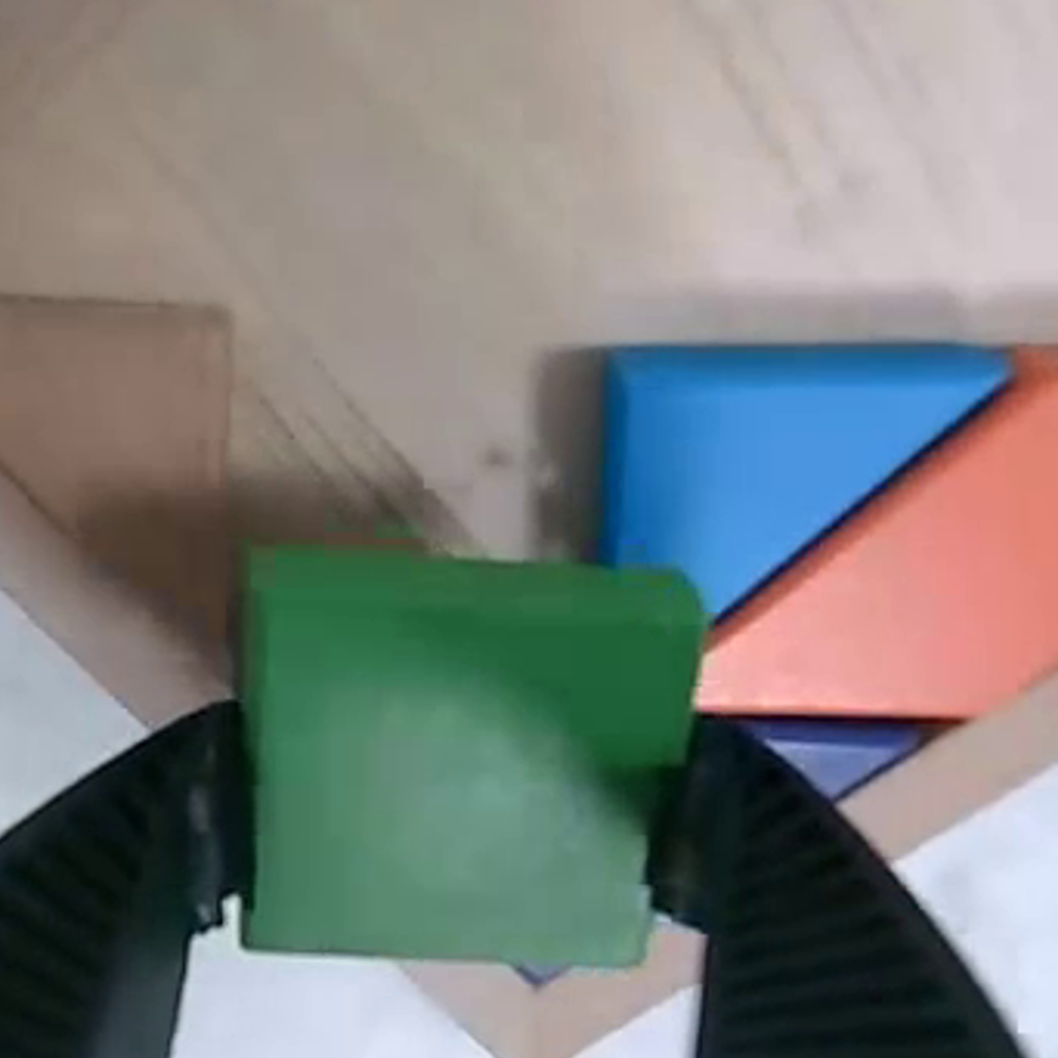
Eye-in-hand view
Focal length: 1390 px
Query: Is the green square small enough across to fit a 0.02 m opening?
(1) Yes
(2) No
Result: (2) No
